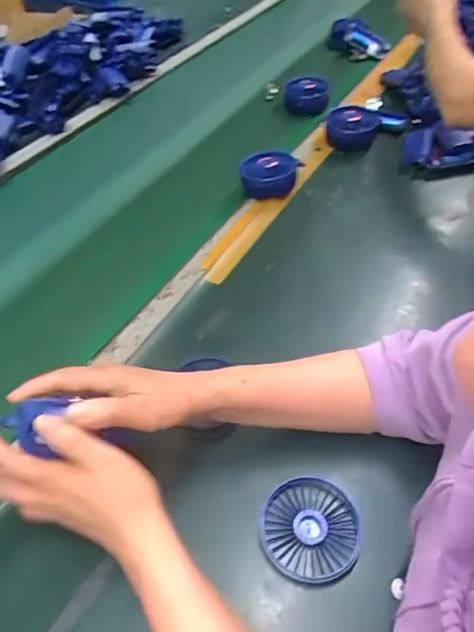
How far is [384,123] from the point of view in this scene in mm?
851

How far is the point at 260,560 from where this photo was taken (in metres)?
0.46

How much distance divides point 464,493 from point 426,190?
0.63 m

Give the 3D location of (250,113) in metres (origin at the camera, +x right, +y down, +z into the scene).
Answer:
(0.024, -0.364, 0.893)

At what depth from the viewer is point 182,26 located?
122.1 cm

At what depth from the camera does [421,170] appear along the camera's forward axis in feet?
2.60

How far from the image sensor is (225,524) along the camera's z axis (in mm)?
471

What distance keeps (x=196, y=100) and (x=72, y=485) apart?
96.6 cm

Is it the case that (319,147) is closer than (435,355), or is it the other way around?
(435,355)

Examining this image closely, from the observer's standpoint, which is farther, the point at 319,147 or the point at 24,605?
the point at 319,147

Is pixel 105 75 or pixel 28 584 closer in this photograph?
pixel 28 584

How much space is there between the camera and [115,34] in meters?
1.14

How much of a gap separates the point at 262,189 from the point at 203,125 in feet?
1.73

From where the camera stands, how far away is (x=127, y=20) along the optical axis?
3.834 feet

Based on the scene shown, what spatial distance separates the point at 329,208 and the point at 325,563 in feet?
1.67

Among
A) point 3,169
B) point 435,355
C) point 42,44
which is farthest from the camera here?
point 42,44

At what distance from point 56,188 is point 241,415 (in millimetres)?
676

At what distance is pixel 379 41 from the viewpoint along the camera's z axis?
3.684 ft

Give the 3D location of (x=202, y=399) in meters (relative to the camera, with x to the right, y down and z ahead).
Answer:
(-0.029, 0.070, 0.417)

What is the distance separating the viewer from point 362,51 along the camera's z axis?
1099 millimetres

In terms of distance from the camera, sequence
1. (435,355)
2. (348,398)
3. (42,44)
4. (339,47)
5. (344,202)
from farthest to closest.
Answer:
(339,47) → (42,44) → (344,202) → (348,398) → (435,355)

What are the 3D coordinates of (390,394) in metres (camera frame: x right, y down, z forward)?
(0.142, 0.073, 0.460)

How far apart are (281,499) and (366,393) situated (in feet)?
0.41
